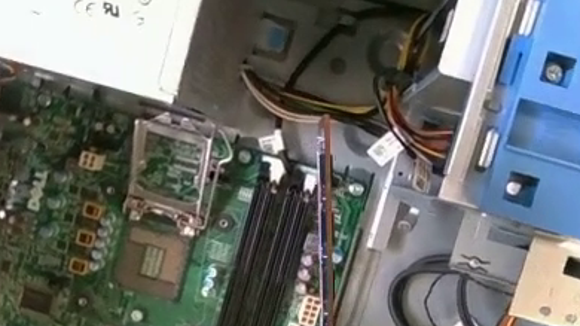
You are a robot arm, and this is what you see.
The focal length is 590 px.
Not the length, the width: how wide is the silver processor socket at (170, 261)?
4.2 centimetres

Give me the depth of the blue drive bracket at (570, 104).
20.4 centimetres

how far apart the blue drive bracket at (570, 104) and the silver processor socket at (170, 261)
25.2 centimetres

How far does the silver processor socket at (170, 261) lie from the point of view of this shot?
37.3 centimetres

